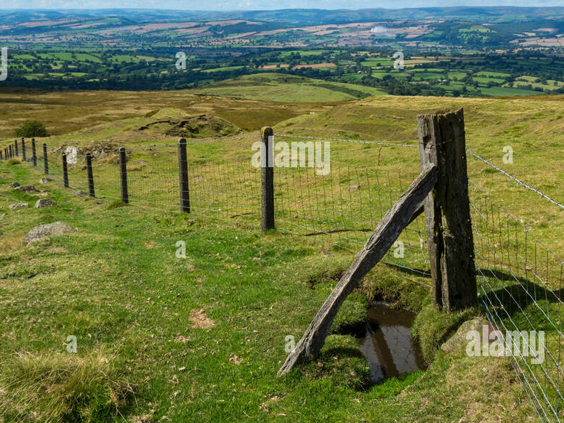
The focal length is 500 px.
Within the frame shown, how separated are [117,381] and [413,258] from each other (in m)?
7.59

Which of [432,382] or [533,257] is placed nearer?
[432,382]

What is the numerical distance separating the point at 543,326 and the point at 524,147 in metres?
21.5

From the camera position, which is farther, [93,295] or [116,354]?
[93,295]

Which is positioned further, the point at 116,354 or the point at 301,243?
the point at 301,243

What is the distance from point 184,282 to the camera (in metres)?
11.8

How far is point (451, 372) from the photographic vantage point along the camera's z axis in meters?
7.74

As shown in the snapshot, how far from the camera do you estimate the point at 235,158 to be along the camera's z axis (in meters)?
34.3

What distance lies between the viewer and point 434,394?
7.33 metres

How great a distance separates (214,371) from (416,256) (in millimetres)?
6303

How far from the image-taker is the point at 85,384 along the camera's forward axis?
7.10 meters

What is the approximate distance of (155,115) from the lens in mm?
61504

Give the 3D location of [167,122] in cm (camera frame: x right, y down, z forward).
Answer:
(-1270, -994, 5553)

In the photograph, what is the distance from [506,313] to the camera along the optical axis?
862 centimetres

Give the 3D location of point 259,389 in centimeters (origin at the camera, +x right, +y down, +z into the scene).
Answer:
(-34, 270, 775)

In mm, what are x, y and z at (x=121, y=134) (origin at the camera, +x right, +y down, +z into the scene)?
(-16871, -8204, 52808)

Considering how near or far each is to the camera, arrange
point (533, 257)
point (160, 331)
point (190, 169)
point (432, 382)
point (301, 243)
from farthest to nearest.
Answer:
1. point (190, 169)
2. point (301, 243)
3. point (533, 257)
4. point (160, 331)
5. point (432, 382)

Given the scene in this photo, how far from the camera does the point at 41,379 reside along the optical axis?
7192 millimetres

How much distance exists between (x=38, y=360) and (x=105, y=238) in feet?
27.3

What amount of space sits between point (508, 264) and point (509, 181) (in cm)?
870

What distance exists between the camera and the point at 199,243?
575 inches

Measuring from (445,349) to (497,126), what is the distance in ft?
113

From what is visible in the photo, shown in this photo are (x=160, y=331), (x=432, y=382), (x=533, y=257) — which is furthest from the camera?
(x=533, y=257)
